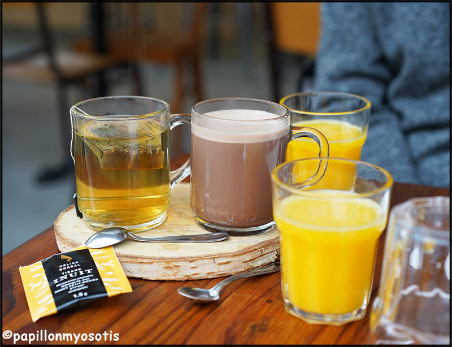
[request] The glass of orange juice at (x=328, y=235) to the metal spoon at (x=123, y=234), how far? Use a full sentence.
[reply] The vector from the glass of orange juice at (x=328, y=235) to the metal spoon at (x=123, y=234) has a length of 169 mm.
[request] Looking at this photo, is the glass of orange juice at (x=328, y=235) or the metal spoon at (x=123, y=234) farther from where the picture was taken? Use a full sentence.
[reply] Comparing how far the glass of orange juice at (x=328, y=235) and the metal spoon at (x=123, y=234) are from the camera, the farther is the metal spoon.
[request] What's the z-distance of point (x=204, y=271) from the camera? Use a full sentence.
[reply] Relative to the camera, point (x=204, y=271) sits at a depth of 577 mm.
